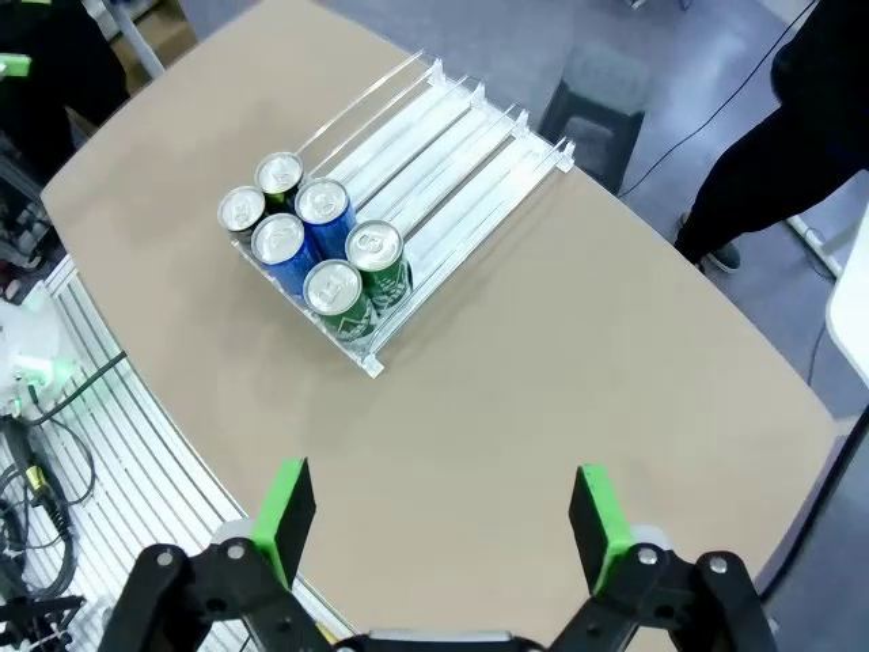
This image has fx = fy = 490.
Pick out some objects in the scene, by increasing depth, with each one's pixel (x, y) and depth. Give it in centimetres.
green soda can: [333, 290], 42.4 cm
green soda can: [375, 247], 43.4 cm
blue soda can: [281, 243], 43.7 cm
blue soda can: [323, 205], 44.6 cm
green soda can: [279, 175], 47.6 cm

